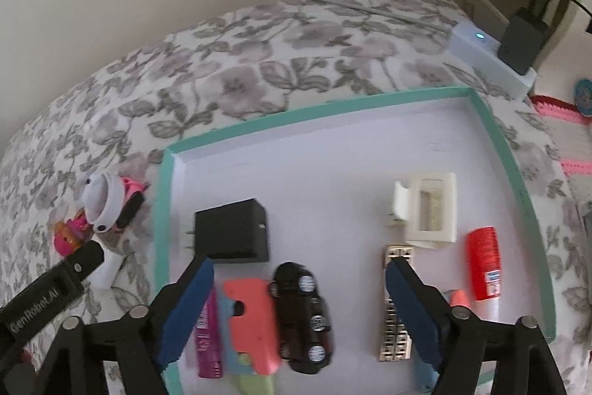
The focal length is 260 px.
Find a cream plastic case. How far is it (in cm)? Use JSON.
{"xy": [424, 209], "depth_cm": 16.2}
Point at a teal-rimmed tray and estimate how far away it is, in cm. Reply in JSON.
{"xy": [164, 227], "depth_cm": 19.6}
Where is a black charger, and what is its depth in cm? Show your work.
Position in the image: (232, 232)
Edges: (230, 203), (231, 263)
Apparent size = sqrt((231 - 230)^2 + (263 - 203)^2) = 60 px
Physical size ≈ 4.2 cm
Distance = focal length * physical size / apparent size = 260 * 4.2 / 60 = 18.2 cm
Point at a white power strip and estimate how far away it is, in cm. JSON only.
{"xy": [477, 51], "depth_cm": 21.7}
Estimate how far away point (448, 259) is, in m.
0.166
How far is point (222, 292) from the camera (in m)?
0.169
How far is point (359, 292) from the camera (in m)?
0.171
